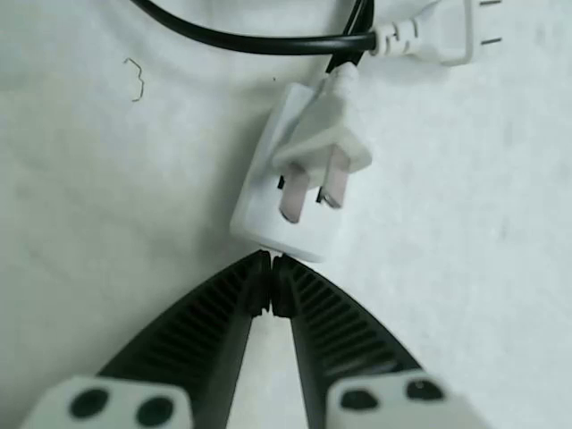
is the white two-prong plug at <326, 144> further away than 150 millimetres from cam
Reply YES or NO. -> NO.
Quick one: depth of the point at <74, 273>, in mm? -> The depth is 129 millimetres.
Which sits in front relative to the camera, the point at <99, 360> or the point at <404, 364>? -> It looks like the point at <404, 364> is nearer.
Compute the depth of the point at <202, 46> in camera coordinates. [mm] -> It's roughly 138 millimetres from the lens.
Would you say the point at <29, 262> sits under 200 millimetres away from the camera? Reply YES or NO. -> YES.
